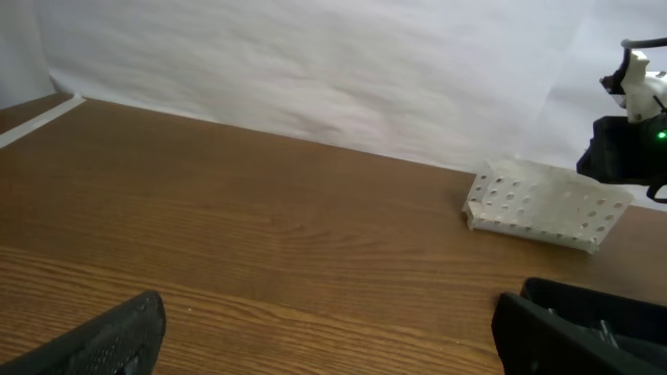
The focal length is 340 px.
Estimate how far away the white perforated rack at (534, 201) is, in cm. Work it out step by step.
Physical size ≈ 19.5 cm
Opposite edges: (470, 189), (618, 218)
Size in the image = √((618 − 470)² + (218 − 189)²) = 151 px
Distance = focal length × physical size ÷ size in the image = 340 × 19.5 ÷ 151 = 43.9 cm
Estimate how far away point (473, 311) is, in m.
0.342
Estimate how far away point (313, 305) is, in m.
0.318
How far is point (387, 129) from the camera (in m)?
0.612
